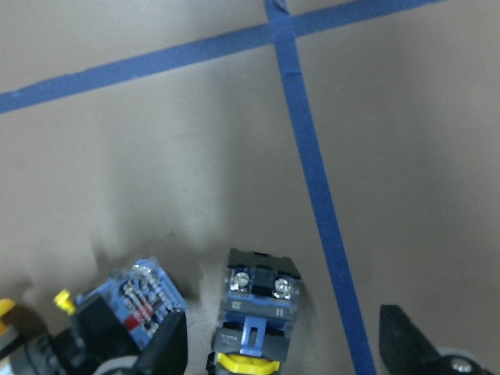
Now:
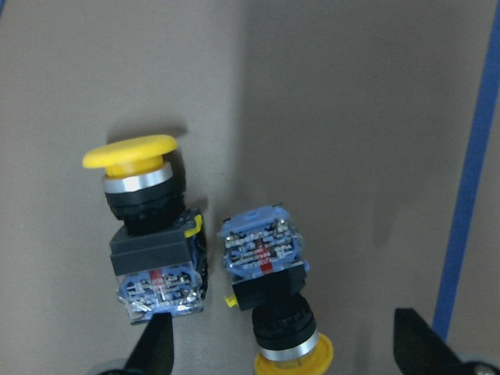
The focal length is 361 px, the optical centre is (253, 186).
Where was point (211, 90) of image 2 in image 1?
[29, 223]
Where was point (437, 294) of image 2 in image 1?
[345, 345]
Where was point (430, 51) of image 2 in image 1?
[225, 111]
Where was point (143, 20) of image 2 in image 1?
out of view
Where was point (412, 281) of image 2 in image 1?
[312, 341]
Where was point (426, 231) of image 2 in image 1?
[302, 284]
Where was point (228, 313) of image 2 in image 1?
out of view
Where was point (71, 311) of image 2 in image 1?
out of view
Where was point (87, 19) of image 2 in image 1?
out of view
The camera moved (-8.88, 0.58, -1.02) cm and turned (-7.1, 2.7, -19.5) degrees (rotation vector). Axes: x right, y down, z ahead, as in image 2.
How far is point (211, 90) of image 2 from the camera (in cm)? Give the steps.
In image 1: (29, 223)
Lens distortion: small
With the camera's turn undone = (29, 223) rotated by (7.1, -2.7, 19.5) degrees = (11, 97)
Parallax in x = 11 - 211 = -200 px
Pixels from centre = 11 - 253 = -242 px
Depth = (focal length * move right - pixels from centre * move ahead) / parallax = (361 * (-8.88) - (-242) * (-1.02)) / (-200) = (-3205.68 - 246.84) / (-200) = -3452.52 / (-200) = 17.3 cm
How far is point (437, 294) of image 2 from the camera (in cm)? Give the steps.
In image 1: (345, 345)
Lens distortion: small
With the camera's turn undone = (345, 345) rotated by (7.1, -2.7, 19.5) degrees = (276, 311)
Parallax in x = 276 - 437 = -161 px
Pixels from centre = 276 - 253 = 23 px
Depth = (focal length * move right - pixels from centre * move ahead) / parallax = (361 * (-8.88) - 23 * (-1.02)) / (-161) = (-3205.68 - (-23.46)) / (-161) = -3182.22 / (-161) = 19.8 cm
